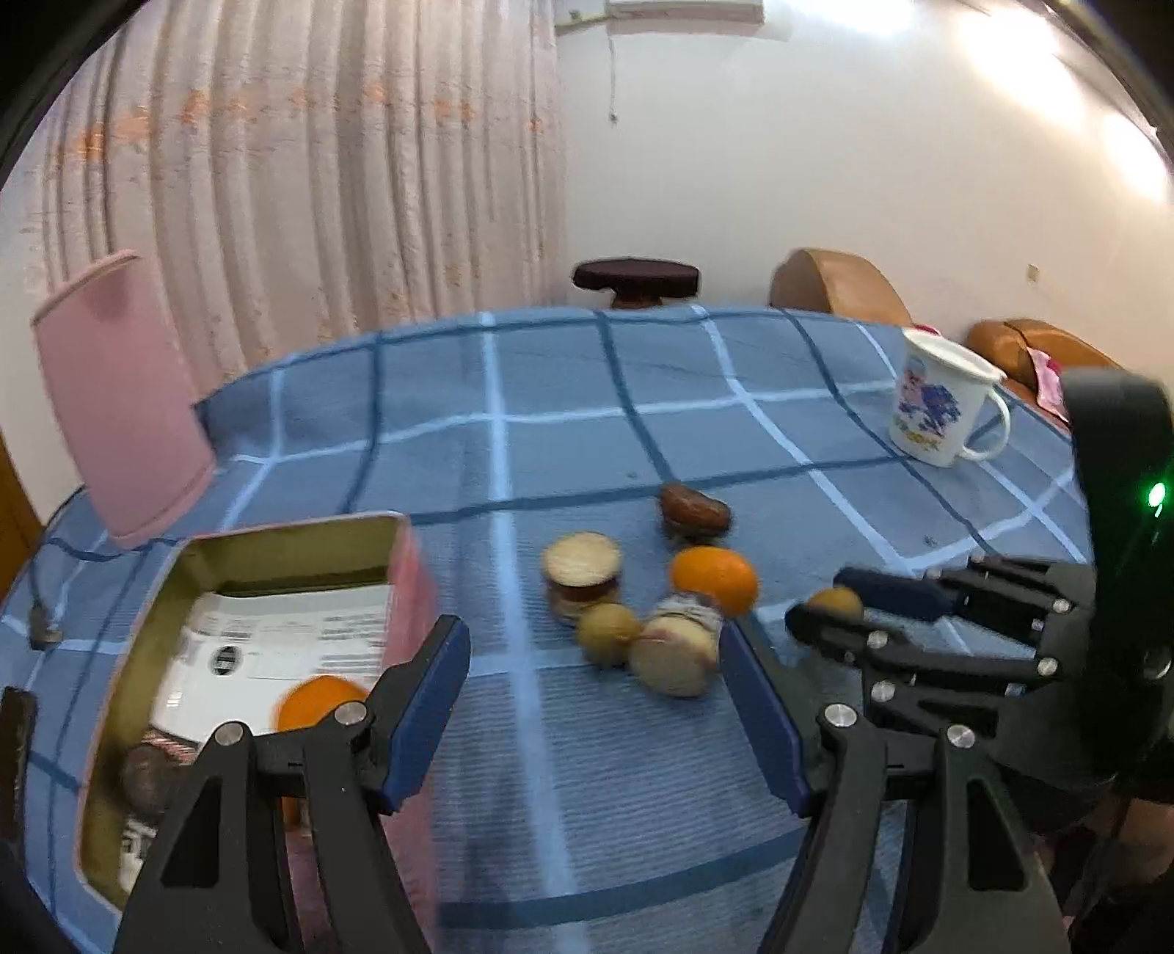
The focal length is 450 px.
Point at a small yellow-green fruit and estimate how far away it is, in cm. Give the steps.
Pixel: (609, 627)
Endpoints: (592, 662), (619, 604)
Size in the image = √((619 - 592)² + (662 - 604)²) = 64 px
Real size ≈ 2.6 cm
Distance from the camera = focal length · real size / size in the image = 450 · 2.6 / 64 = 18.3 cm
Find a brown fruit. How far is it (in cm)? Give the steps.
Pixel: (690, 514)
Endpoints: (658, 500), (726, 531)
Size in the image = √((726 - 658)² + (531 - 500)²) = 75 px
Real size ≈ 3.8 cm
Distance from the camera = focal length · real size / size in the image = 450 · 3.8 / 75 = 22.8 cm
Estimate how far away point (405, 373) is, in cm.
35.4
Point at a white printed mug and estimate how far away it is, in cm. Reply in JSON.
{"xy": [943, 385], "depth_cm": 26.3}
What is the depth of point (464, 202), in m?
1.429
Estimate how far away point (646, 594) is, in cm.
21.1
